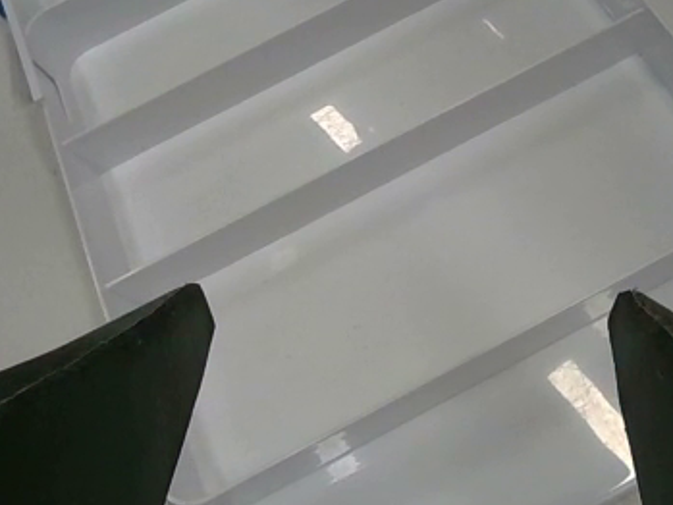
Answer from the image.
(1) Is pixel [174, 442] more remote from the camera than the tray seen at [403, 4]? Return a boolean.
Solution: False
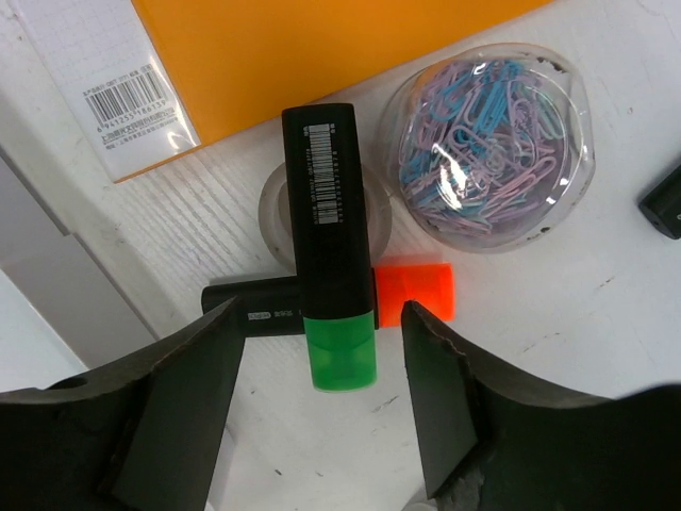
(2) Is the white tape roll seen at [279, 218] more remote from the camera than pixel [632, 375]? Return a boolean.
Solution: False
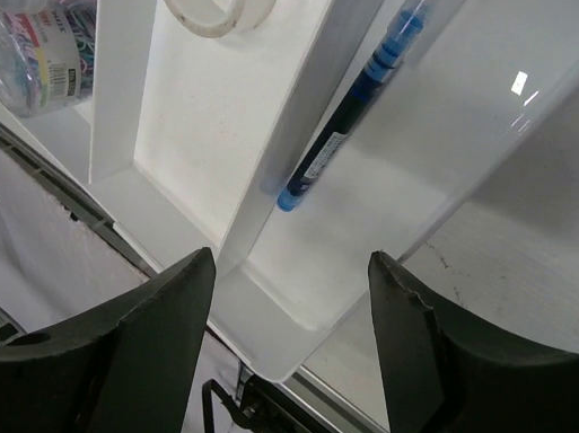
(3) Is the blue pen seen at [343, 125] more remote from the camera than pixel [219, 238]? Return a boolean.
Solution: False
